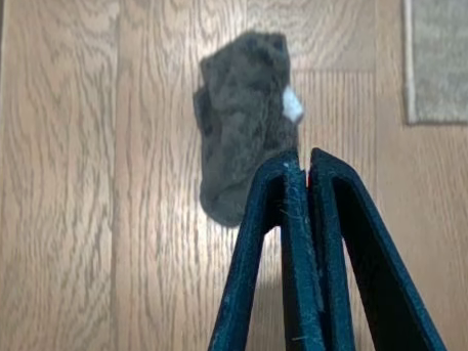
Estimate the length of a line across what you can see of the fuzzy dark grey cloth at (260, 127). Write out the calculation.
Actual size ≈ 9.2 cm
Edges: (200, 132), (295, 125)
Size in pixels = √((295 − 200)² + (132 − 125)²) = 95 px
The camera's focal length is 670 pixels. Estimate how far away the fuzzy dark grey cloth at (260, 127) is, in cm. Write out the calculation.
Distance from the camera = focal length × actual size ÷ size in pixels = 670 × 9.2 ÷ 95 = 64.9 cm
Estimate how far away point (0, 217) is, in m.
0.647
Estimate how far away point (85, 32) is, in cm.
66.0
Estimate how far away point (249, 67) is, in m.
0.637
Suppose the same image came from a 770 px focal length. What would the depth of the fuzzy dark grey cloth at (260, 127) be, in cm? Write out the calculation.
Distance from the camera = focal length × actual size ÷ size in pixels = 770 × 9.2 ÷ 95 = 74.6 cm
